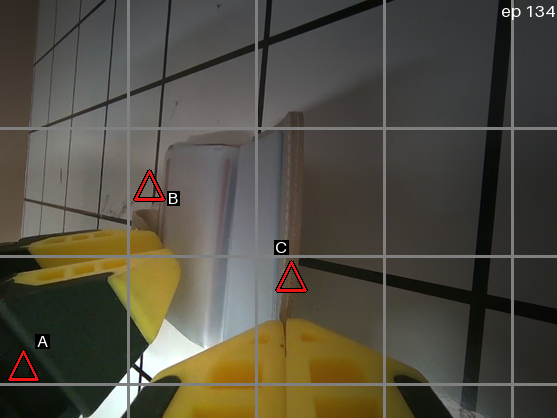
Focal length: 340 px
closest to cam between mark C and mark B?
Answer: mark C
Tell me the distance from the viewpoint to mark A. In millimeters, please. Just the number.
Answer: 125
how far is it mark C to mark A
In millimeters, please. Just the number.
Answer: 108
